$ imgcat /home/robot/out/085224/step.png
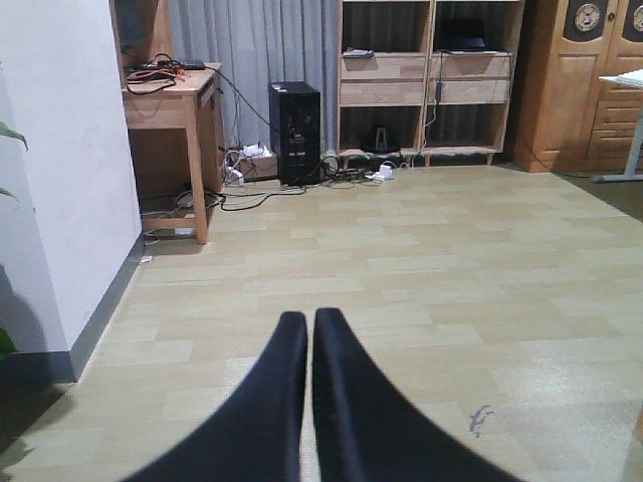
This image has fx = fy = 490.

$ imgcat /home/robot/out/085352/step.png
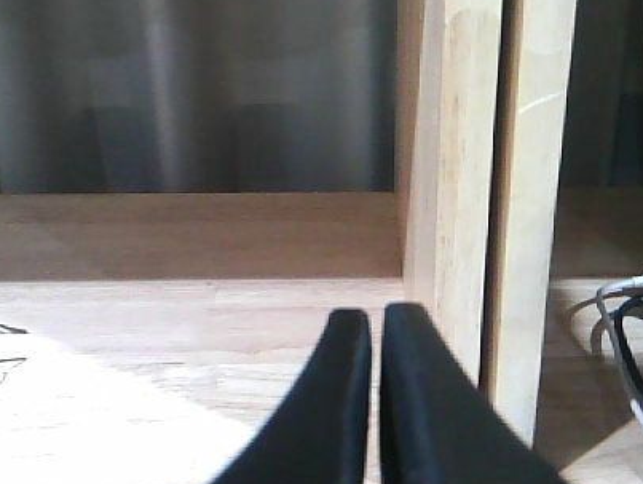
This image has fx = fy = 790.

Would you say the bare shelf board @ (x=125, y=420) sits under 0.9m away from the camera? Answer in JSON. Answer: {"answer": true}
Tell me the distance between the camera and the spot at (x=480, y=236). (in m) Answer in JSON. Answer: {"answer_m": 0.27}
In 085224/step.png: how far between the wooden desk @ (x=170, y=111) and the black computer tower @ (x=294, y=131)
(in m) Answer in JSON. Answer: {"answer_m": 1.05}
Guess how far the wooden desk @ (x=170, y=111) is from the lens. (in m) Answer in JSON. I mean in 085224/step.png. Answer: {"answer_m": 2.12}
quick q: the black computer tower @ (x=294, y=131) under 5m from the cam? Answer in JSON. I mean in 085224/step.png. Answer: {"answer": true}
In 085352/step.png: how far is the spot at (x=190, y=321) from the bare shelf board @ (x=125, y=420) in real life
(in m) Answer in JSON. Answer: {"answer_m": 0.08}
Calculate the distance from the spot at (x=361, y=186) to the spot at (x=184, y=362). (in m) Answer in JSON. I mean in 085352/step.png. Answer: {"answer_m": 0.27}
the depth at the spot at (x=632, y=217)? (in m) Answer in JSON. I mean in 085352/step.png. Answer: {"answer_m": 0.54}
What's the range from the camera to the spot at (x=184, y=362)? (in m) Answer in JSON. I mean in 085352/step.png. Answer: {"answer_m": 0.41}
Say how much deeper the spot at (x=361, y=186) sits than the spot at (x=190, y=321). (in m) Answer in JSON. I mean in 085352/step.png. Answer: {"answer_m": 0.20}
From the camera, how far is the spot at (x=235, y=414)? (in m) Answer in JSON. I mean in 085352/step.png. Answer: {"answer_m": 0.38}
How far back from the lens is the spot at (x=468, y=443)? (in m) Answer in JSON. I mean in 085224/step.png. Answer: {"answer_m": 1.24}
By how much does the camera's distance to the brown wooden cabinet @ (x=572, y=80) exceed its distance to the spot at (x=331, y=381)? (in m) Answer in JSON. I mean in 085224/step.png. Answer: {"answer_m": 3.10}
